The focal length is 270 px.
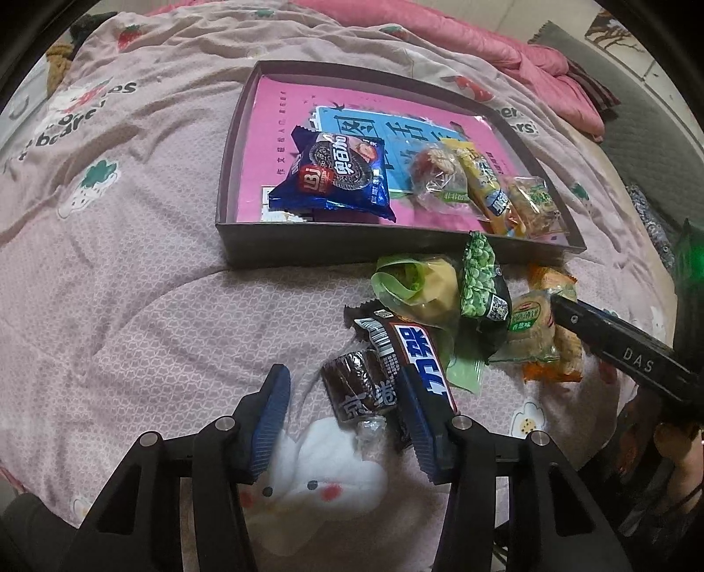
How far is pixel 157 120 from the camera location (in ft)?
0.50

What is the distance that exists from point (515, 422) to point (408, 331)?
97mm

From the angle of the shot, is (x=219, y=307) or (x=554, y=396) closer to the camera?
(x=219, y=307)

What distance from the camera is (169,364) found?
0.334 ft

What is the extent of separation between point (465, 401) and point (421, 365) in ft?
0.13

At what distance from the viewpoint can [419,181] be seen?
16.2cm

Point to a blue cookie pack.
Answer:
[334, 175]

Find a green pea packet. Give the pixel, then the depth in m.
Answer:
(482, 286), 0.125 m

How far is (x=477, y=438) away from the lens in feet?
0.22

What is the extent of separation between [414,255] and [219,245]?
0.10 m

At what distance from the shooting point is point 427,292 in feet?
0.43

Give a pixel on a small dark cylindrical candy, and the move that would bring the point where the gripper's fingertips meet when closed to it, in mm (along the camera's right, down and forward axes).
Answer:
(359, 387), offset (6, 2, -18)

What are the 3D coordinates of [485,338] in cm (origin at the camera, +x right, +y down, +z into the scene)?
(8.1, 2.2, 14.4)

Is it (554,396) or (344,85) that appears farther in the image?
(344,85)

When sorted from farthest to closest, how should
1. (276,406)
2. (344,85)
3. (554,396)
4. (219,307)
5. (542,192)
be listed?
(344,85), (542,192), (554,396), (219,307), (276,406)

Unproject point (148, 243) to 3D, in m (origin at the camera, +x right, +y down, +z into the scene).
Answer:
(-0.107, -0.031, 0.116)

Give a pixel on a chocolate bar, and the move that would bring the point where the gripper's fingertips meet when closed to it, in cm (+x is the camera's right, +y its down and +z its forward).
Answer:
[418,352], offset (3.6, -1.0, -0.1)

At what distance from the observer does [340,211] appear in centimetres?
14.7

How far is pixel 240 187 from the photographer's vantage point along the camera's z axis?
148mm

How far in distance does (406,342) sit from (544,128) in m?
0.54

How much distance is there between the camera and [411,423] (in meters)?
0.09
